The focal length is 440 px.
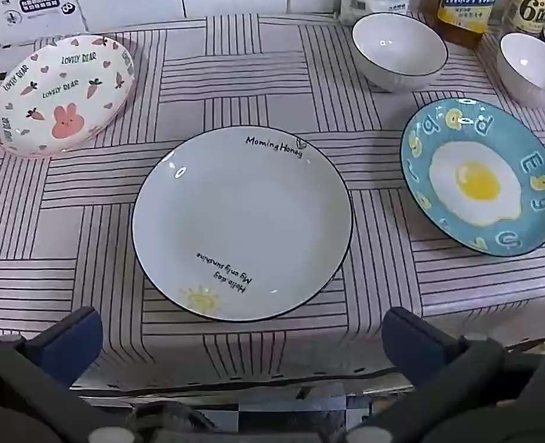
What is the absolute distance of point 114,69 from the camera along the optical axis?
0.522 m

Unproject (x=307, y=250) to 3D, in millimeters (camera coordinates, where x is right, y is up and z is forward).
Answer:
(33, -28, 424)

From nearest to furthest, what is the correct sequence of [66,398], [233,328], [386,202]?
[66,398] < [233,328] < [386,202]

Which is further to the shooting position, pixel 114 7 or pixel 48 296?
pixel 114 7

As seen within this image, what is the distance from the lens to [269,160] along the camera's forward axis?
0.459 meters

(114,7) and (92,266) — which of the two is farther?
(114,7)

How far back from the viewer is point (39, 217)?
443 millimetres

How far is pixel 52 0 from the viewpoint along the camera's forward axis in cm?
51.8

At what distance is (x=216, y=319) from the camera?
380 millimetres

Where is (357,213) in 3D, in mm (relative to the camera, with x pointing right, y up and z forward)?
(87, 8, 449)

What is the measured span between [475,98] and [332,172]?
0.256 metres

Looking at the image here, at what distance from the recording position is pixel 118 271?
0.419m

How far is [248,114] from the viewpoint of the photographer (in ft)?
1.666

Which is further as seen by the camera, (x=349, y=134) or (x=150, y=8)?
(x=150, y=8)

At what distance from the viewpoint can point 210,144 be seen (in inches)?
18.02

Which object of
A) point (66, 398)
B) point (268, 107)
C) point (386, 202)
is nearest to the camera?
point (66, 398)

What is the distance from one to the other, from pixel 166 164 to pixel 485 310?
0.360 m

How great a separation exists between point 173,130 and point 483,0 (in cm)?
44.8

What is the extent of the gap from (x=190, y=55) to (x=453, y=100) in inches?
13.35

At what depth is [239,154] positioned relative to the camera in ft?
1.512

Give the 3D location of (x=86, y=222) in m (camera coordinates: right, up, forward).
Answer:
(-0.196, -0.002, 0.442)

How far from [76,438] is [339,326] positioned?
356mm

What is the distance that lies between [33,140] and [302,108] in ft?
1.089
